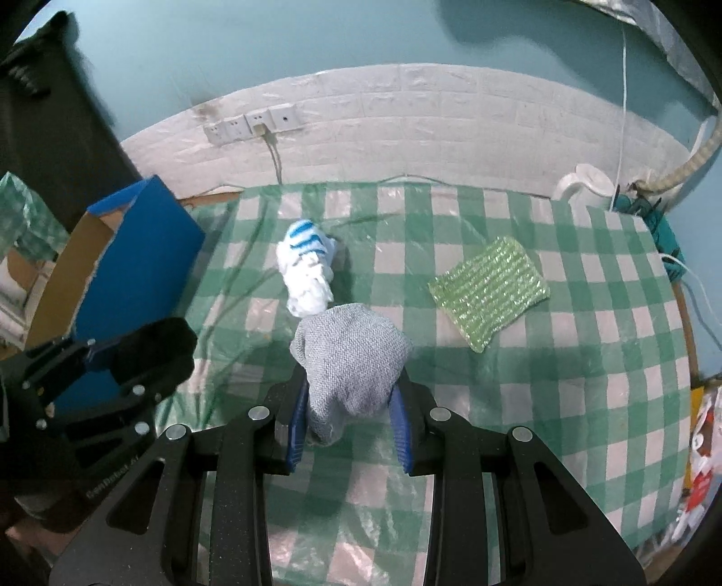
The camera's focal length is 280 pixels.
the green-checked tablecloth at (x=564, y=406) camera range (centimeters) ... 17
